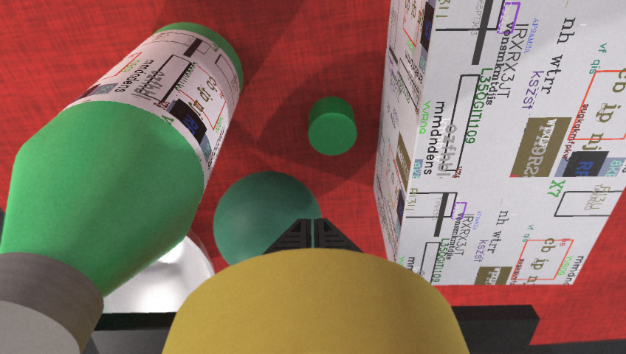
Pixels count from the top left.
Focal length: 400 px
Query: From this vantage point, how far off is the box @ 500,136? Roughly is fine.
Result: Around 15 cm.
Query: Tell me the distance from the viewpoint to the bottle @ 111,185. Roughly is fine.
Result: Close to 11 cm.
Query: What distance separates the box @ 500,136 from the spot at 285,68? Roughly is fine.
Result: Approximately 12 cm.
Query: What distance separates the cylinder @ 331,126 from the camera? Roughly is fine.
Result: 22 cm or so.
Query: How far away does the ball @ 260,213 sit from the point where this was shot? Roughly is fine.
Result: About 22 cm.
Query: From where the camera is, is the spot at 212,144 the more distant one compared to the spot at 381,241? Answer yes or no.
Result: No.
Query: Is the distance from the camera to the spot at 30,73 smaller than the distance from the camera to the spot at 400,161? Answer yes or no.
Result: No.
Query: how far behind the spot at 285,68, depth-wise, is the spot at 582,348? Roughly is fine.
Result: My estimate is 154 cm.
